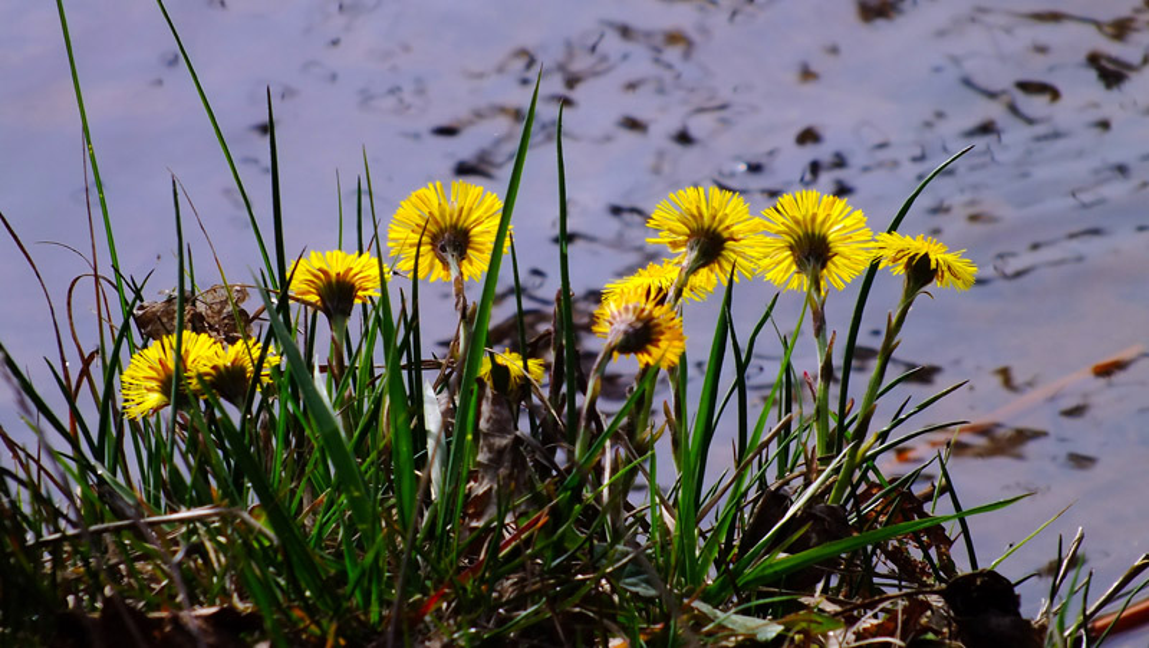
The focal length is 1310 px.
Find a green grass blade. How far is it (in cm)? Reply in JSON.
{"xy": [483, 324], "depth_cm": 31.3}
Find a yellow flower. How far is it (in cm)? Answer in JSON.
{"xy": [708, 232], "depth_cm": 35.9}
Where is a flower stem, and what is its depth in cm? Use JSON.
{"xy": [822, 369], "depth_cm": 37.2}
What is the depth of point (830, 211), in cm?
37.0
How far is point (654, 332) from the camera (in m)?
0.320
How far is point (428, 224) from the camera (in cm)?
36.2
